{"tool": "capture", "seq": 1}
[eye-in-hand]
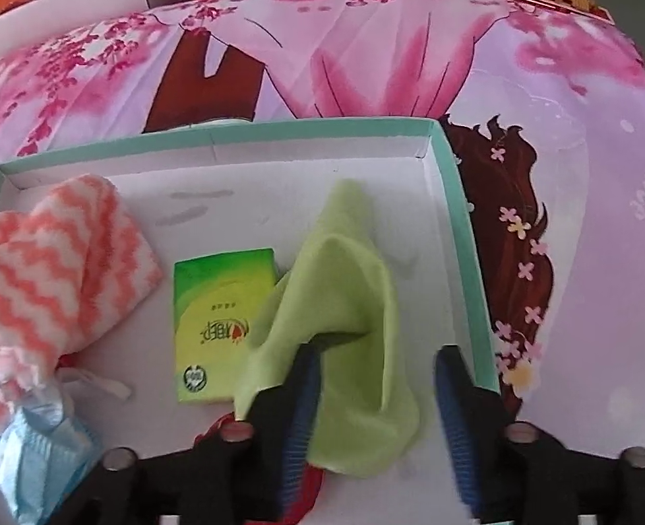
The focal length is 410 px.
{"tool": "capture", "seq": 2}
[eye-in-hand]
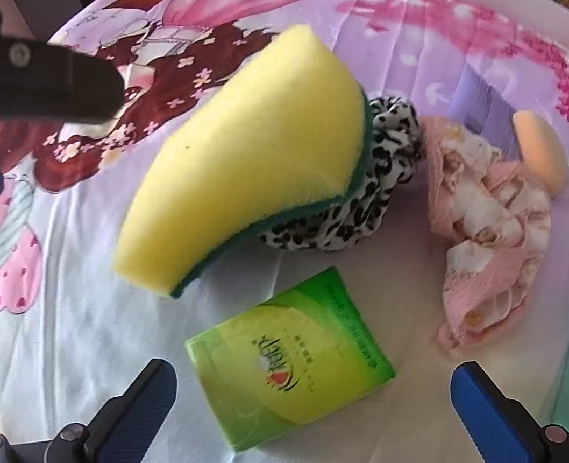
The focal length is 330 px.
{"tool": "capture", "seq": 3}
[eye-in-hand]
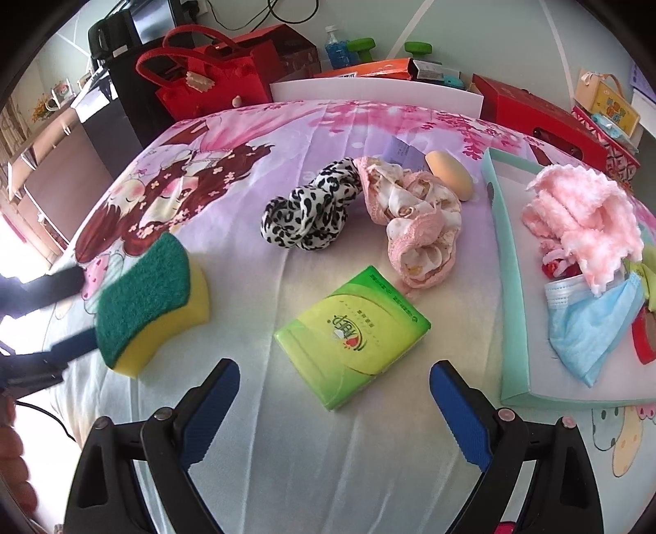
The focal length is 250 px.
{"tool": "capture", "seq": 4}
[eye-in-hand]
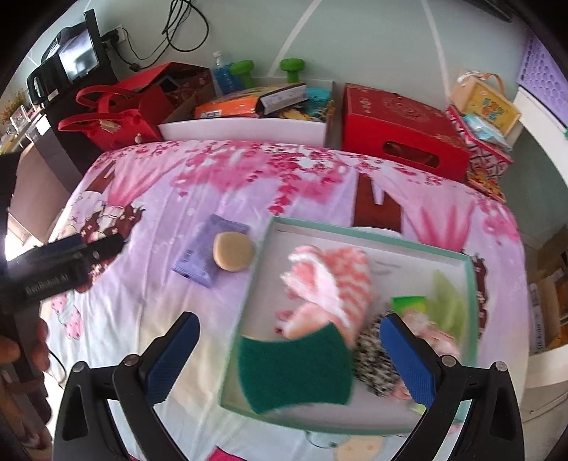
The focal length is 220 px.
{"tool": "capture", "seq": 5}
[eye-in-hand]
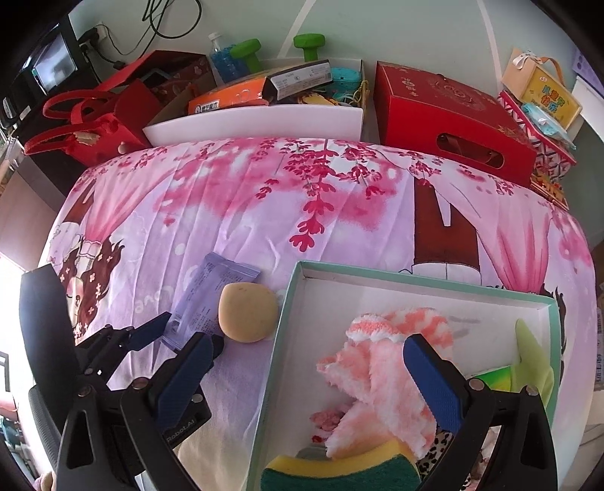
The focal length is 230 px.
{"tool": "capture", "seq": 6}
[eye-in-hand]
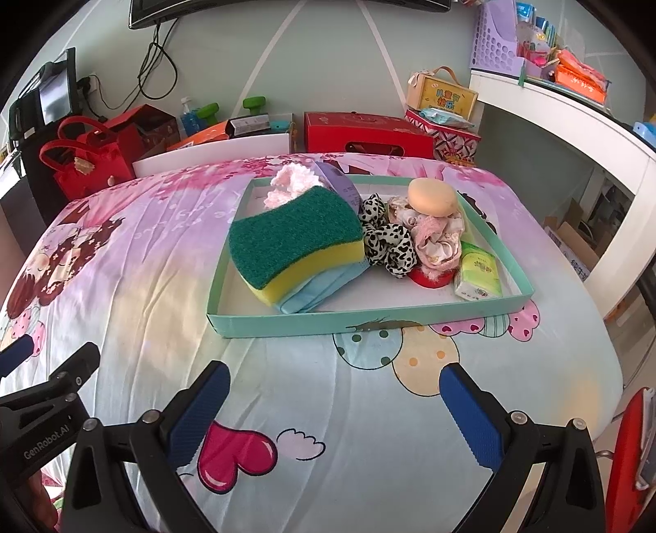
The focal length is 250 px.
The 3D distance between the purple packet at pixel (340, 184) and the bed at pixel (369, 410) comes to 182 mm.
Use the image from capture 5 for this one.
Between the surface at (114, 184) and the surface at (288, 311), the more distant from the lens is the surface at (114, 184).
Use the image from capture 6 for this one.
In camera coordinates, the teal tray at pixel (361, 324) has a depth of 185 mm.
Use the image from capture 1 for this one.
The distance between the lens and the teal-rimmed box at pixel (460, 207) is 179 mm.
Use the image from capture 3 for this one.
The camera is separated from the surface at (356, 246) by 169 mm.
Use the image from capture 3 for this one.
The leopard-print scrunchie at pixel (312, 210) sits 134 mm from the camera.
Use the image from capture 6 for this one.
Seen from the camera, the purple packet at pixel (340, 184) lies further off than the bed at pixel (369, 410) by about 56 mm.
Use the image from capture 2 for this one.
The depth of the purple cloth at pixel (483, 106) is 144 mm.
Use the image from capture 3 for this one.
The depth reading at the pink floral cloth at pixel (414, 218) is 132 mm.
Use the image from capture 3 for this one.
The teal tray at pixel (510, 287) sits 124 mm from the camera.
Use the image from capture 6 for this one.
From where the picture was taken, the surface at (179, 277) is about 224 mm away.
